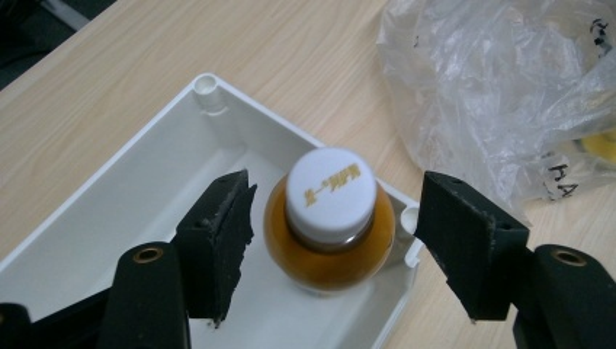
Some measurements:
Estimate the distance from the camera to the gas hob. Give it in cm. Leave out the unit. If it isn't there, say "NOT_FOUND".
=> NOT_FOUND
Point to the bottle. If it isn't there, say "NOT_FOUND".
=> <330, 247>
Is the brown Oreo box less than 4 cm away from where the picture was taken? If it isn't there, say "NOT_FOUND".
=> NOT_FOUND
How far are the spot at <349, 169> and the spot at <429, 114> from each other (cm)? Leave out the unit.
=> 18
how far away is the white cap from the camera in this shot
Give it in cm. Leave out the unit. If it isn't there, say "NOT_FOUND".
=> 10
